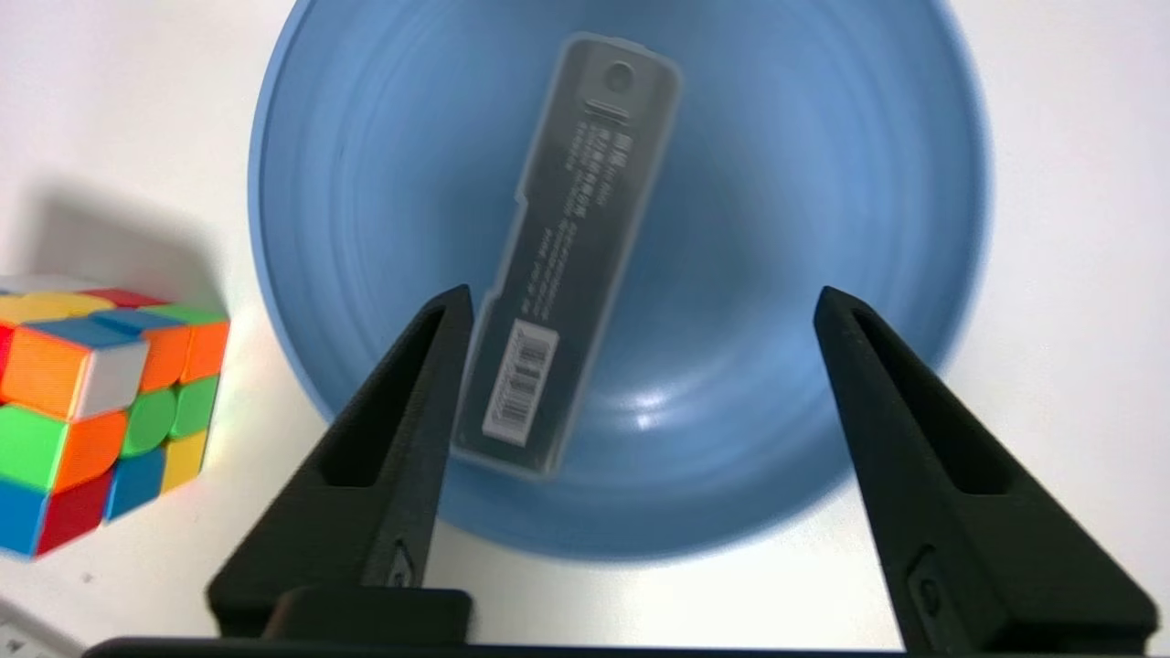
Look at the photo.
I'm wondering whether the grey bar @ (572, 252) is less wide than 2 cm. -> No.
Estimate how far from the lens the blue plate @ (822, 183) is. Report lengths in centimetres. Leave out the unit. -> 18.5
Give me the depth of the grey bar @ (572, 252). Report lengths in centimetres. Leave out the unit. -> 17.0
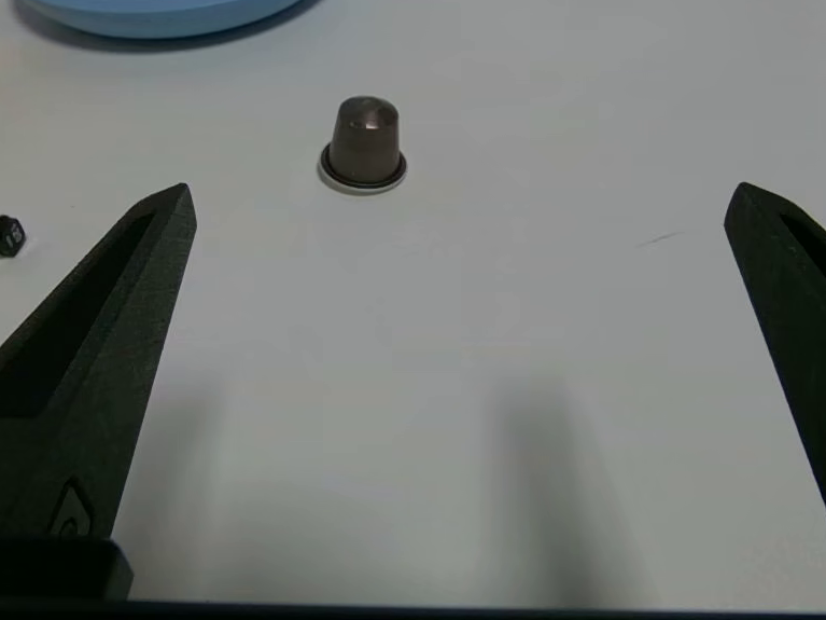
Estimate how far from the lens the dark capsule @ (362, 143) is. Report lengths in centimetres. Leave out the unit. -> 27.1
